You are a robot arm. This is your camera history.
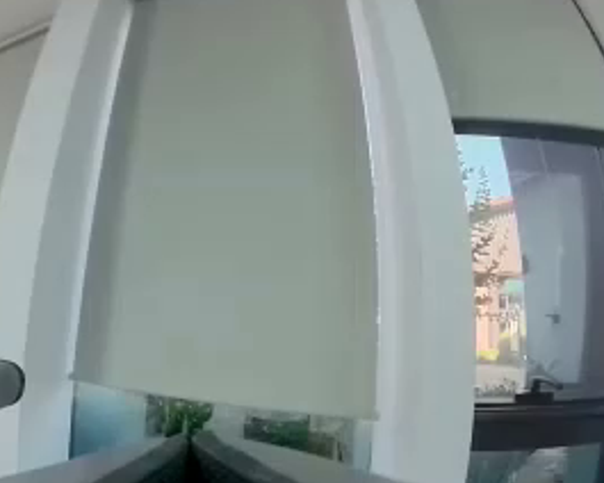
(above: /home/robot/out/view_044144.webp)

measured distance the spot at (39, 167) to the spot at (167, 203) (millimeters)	330
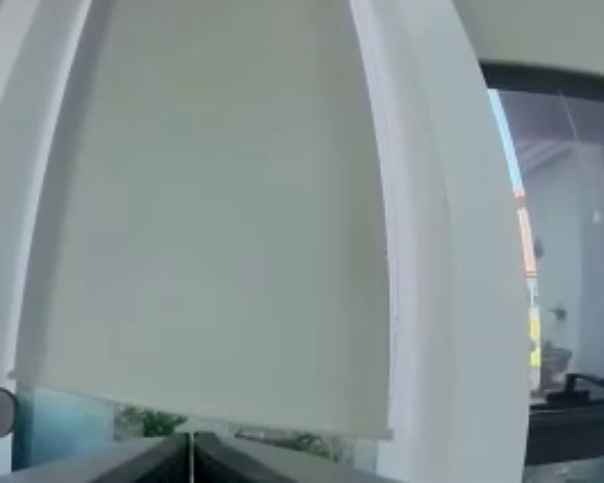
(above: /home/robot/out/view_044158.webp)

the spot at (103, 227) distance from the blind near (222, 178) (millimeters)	250
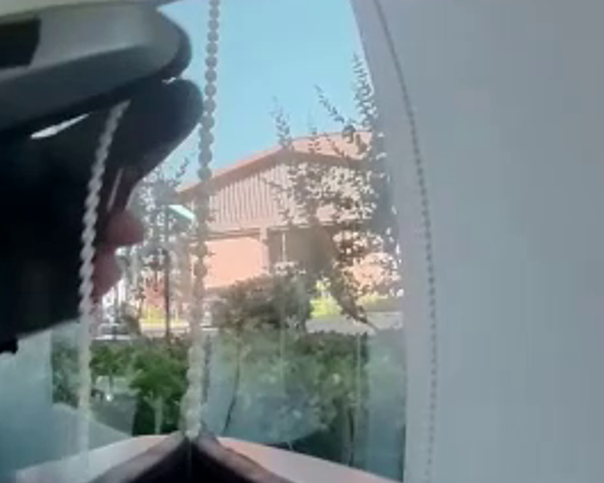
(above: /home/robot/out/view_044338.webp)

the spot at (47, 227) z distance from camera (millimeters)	104
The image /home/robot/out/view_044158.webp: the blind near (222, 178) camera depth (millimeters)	598
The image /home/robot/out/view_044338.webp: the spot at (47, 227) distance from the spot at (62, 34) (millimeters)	69
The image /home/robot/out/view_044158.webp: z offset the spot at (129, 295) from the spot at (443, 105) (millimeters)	128
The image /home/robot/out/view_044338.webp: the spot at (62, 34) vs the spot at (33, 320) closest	spot at (62, 34)
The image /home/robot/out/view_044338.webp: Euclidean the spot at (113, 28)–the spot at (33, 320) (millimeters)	110
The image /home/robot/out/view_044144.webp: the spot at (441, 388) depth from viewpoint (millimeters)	486
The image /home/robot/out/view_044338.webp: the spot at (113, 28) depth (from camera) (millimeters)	82
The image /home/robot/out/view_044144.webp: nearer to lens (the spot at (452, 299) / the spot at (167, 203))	spot at (452, 299)
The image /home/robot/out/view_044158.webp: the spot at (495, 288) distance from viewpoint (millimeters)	353
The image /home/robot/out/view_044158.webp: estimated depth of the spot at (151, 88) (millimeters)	664
